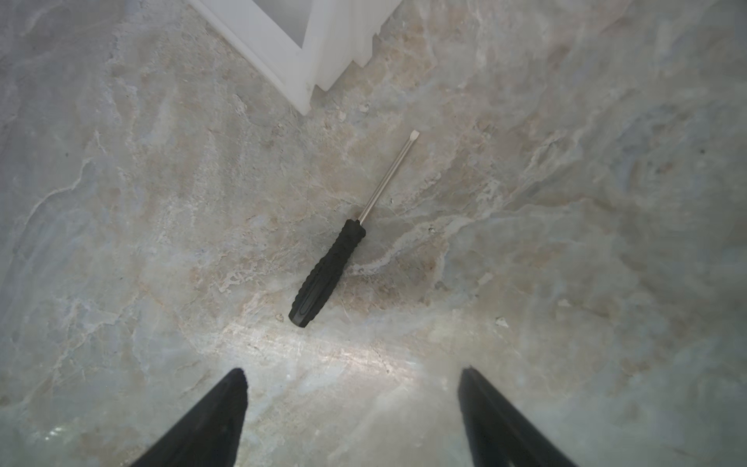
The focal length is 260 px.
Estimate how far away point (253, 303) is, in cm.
18.8
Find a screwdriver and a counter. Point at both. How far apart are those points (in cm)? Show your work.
Screwdriver: at (331, 266), depth ≈ 17.2 cm
Counter: at (121, 202), depth ≈ 19.5 cm
Gap across the image ≈ 16.6 cm
Depth gap = 19.5 − 17.2 = 2.3 cm
Total distance = √(gap across the image² + depth gap²) = √(16.6² + 2.3²) = 16.8 cm
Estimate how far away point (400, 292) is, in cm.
18.1
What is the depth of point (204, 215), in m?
0.191
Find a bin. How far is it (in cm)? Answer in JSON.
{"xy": [282, 53], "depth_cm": 14.2}
